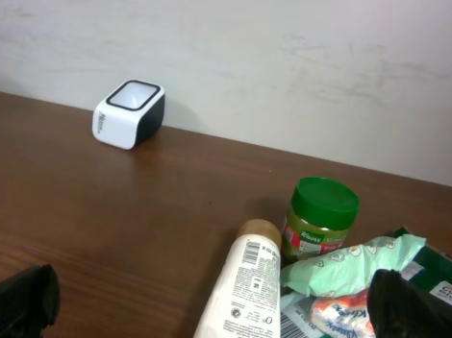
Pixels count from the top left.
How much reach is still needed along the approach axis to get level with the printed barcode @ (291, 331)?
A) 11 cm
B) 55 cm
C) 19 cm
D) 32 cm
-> A
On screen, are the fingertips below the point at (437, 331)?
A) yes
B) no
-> B
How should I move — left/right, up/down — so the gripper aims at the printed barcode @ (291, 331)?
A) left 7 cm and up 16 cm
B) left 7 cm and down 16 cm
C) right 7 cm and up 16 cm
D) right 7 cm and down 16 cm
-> D
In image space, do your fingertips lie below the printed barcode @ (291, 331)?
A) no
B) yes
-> A
